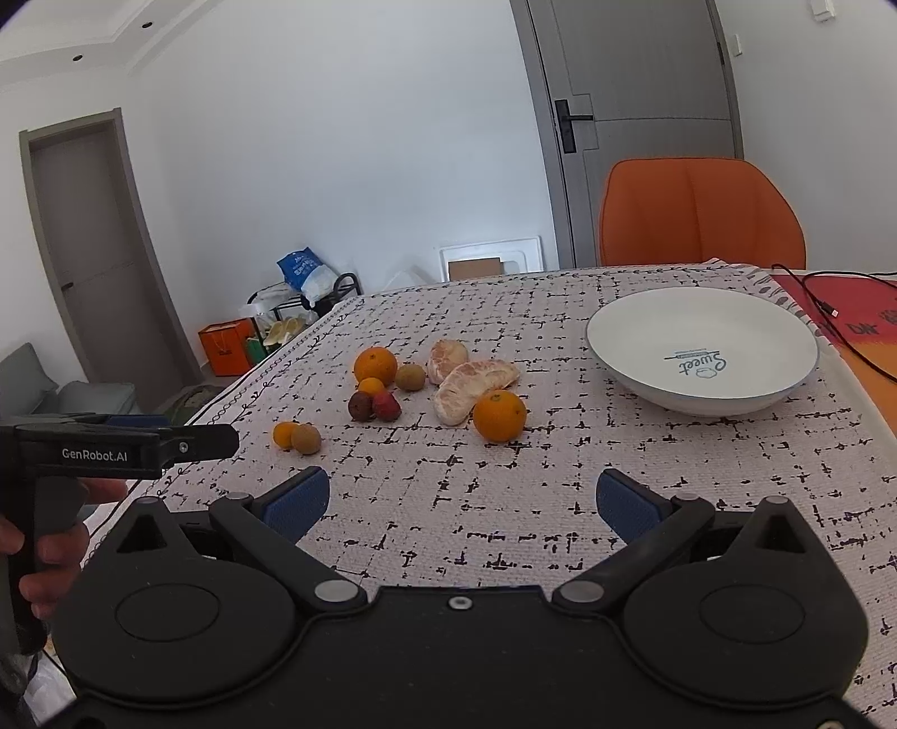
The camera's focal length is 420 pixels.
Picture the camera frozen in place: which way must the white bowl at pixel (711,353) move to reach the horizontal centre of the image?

left

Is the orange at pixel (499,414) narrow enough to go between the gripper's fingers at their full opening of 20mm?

no

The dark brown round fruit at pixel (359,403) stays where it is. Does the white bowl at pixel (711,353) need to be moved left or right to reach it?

left

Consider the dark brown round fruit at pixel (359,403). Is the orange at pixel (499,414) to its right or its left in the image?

right

